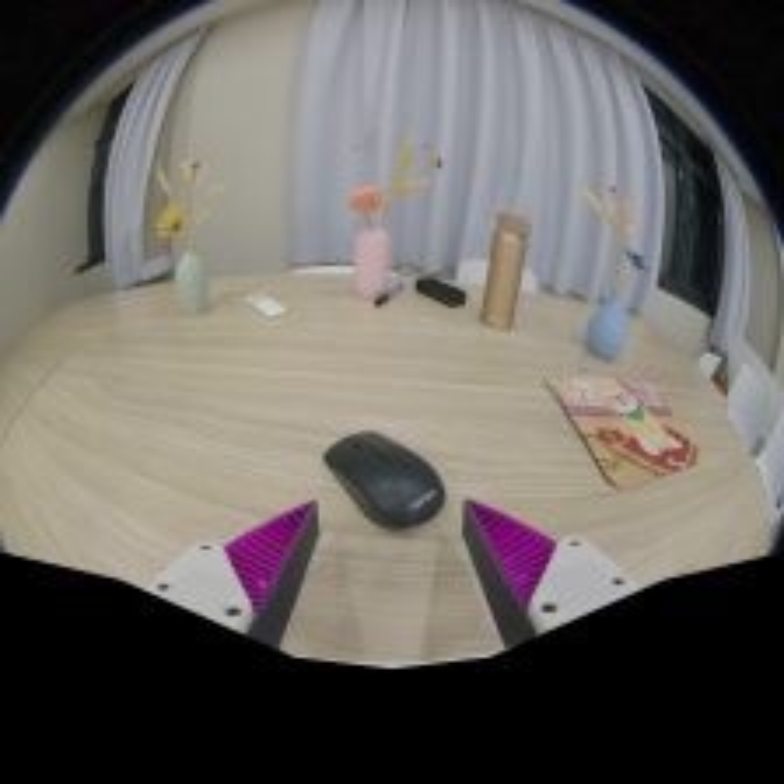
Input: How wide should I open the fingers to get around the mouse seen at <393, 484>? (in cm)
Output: About 5.6 centimeters across.
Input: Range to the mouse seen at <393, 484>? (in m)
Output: Its depth is about 0.210 meters.
